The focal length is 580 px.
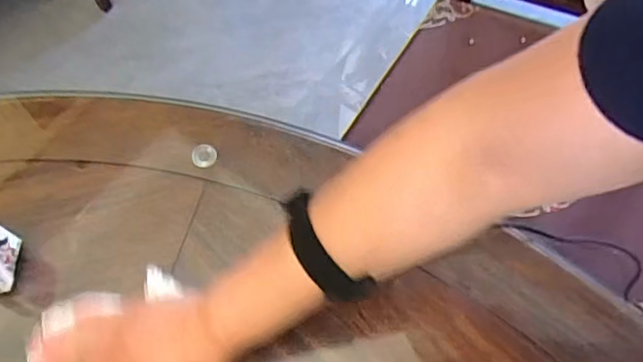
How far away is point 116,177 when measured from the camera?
0.543 metres

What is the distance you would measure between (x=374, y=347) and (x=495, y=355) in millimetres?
95

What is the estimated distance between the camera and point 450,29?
0.955 meters

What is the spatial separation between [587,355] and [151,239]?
1.228 feet

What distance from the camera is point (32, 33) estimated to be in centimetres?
154.6

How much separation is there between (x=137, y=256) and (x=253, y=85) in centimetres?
99.4

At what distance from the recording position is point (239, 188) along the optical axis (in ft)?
1.765

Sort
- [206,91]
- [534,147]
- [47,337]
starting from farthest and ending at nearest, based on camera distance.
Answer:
1. [206,91]
2. [47,337]
3. [534,147]

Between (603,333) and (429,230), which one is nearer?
(429,230)

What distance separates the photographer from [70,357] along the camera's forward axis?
1.427ft

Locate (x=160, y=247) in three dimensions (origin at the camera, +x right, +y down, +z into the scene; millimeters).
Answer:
(-144, 59, 510)

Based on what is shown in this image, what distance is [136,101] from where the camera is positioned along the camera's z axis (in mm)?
578

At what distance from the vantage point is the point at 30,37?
154.6cm

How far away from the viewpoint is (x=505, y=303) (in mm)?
493

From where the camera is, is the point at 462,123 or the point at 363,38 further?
the point at 363,38

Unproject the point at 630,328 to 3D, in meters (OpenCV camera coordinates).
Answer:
(0.244, 0.117, 0.481)

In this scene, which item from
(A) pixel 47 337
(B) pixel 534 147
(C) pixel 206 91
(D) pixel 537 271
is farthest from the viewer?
(C) pixel 206 91

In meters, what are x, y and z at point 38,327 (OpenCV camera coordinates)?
(-0.236, 0.122, 0.463)

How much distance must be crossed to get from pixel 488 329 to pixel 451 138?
0.727 feet

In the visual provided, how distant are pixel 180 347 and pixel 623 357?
34.3 cm

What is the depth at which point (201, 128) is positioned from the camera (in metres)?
0.566

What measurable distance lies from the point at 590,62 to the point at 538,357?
0.957 feet

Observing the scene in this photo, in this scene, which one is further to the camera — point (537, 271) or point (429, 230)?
point (537, 271)
